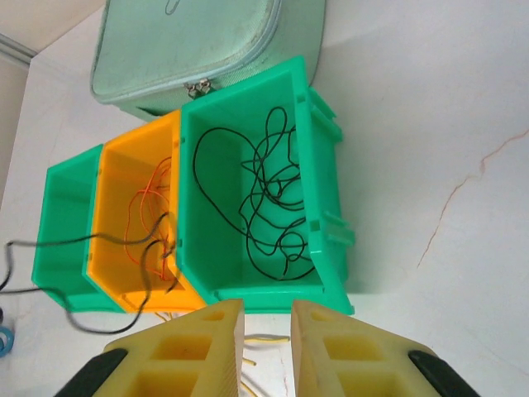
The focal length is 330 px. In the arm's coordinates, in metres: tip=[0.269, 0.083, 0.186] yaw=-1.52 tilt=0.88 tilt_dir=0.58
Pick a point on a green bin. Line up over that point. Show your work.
Green bin: pixel (63, 223)
Where the gripper would land: (391, 297)
Error right in the image ≈ -0.376 m
Error up in the image ≈ 0.082 m
Image right, in the arm's axes = (cos(yaw), sin(yaw)) = (cos(-1.52), sin(-1.52)) = (0.051, -0.999)
Image up, in the arm's axes = (-sin(yaw), cos(yaw)) = (0.999, 0.051)
Move = error right * image right + error up * image up = -0.376 * (0.051, -0.999) + 0.082 * (0.999, 0.051) = (0.063, 0.380) m
New position = tip + move = (0.269, 0.083) + (0.063, 0.380) = (0.332, 0.463) m
Length of the move = sqrt(0.063^2 + 0.380^2) = 0.385 m
Lined up to begin with (within 0.02 m)? 0.385 >= 0.02, so no
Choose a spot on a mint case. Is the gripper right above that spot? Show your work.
Mint case: pixel (183, 42)
Where the gripper would land: (391, 297)
Error right in the image ≈ -0.143 m
Error up in the image ≈ 0.223 m
Image right, in the arm's axes = (cos(yaw), sin(yaw)) = (cos(-1.52), sin(-1.52)) = (0.051, -0.999)
Image up, in the arm's axes = (-sin(yaw), cos(yaw)) = (0.999, 0.051)
Move = error right * image right + error up * image up = -0.143 * (0.051, -0.999) + 0.223 * (0.999, 0.051) = (0.215, 0.154) m
New position = tip + move = (0.269, 0.083) + (0.215, 0.154) = (0.484, 0.237) m
Length of the move = sqrt(0.215^2 + 0.154^2) = 0.264 m
Lined up (within 0.02 m)? 0.264 >= 0.02, so no
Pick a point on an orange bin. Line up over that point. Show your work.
Orange bin: pixel (112, 181)
Where the gripper would land: (391, 297)
Error right in the image ≈ -0.257 m
Error up in the image ≈ 0.114 m
Image right, in the arm's axes = (cos(yaw), sin(yaw)) = (cos(-1.52), sin(-1.52)) = (0.051, -0.999)
Image up, in the arm's axes = (-sin(yaw), cos(yaw)) = (0.999, 0.051)
Move = error right * image right + error up * image up = -0.257 * (0.051, -0.999) + 0.114 * (0.999, 0.051) = (0.101, 0.263) m
New position = tip + move = (0.269, 0.083) + (0.101, 0.263) = (0.370, 0.346) m
Length of the move = sqrt(0.101^2 + 0.263^2) = 0.282 m
Lined up to begin with (within 0.02 m)? 0.282 >= 0.02, so no
